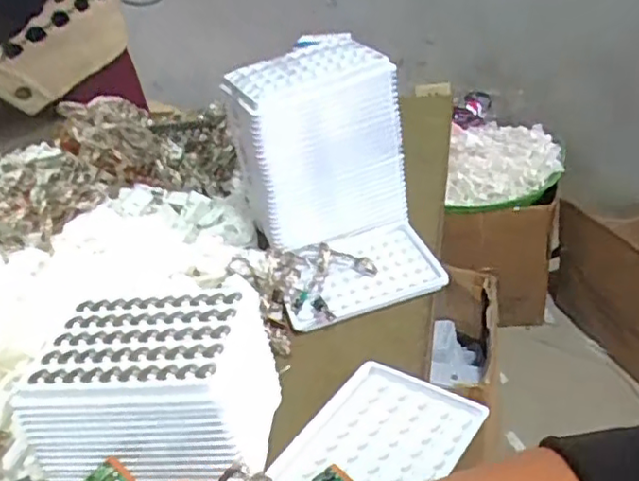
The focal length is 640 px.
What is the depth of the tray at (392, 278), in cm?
54.4
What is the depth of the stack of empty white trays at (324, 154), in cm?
58.2
